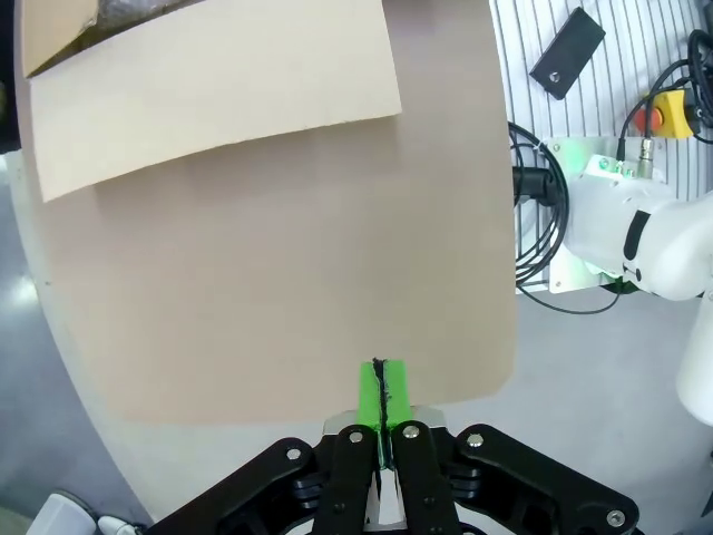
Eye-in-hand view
Q: Which lies at the greater depth: the surface at x=569, y=323 or the surface at x=316, y=344?
A: the surface at x=569, y=323
Q: From where this photo was taken, how far away is the surface at x=39, y=308? No need to be exact.
A: 1.44 meters
Q: Distance of the surface at x=349, y=359 from the lens? No need to be exact.
A: 0.47 meters
Q: How far is the surface at x=255, y=270 located from the surface at x=39, y=308? No need to be exact.
A: 1.68 meters
Q: Quick one: depth of the surface at x=255, y=270? No need to be exact.
A: 0.44 meters
Q: From the viewpoint of this shot, is the surface at x=333, y=398 under 0.2 meters away?
A: no
Q: What is the distance between the camera and the surface at x=425, y=317? No need to be exact.
A: 0.46 meters
